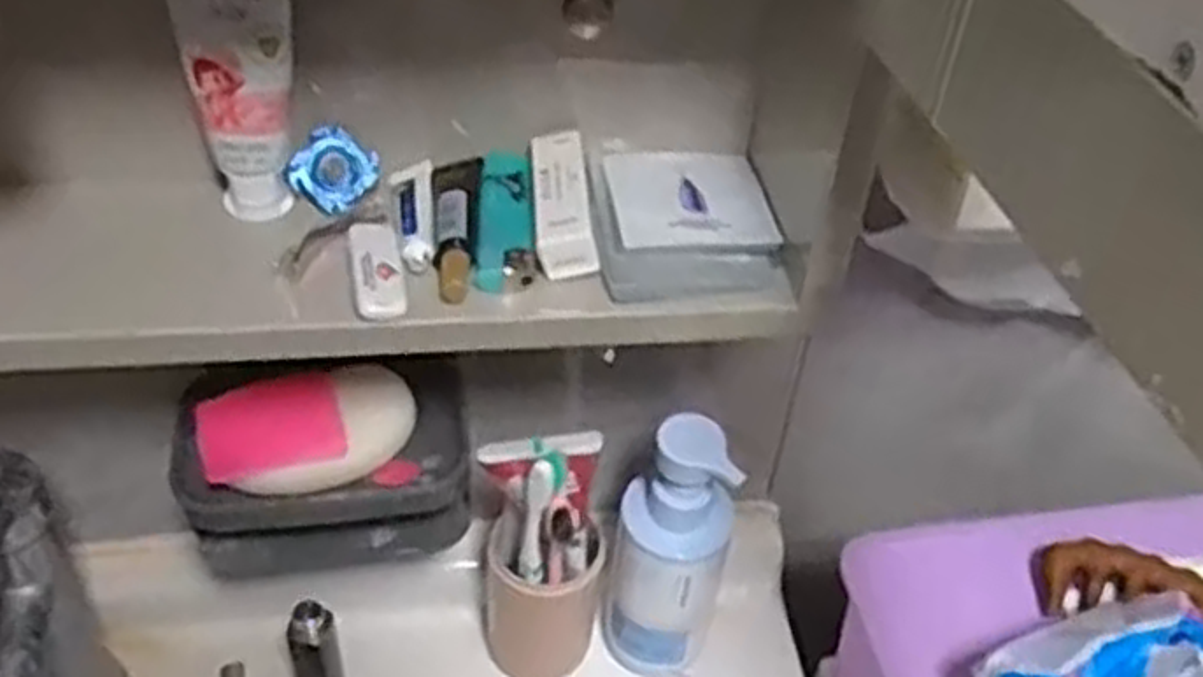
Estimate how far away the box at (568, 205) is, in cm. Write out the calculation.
Endpoints: (550, 133), (570, 278)
Actual size ≈ 5.7 cm
Size in pixels = √((570 − 550)² + (278 − 133)²) = 146 px
Focal length ≈ 1200 px
Depth = focal length × actual size / size in pixels = 1200 × 5.7 / 146 = 46.8 cm
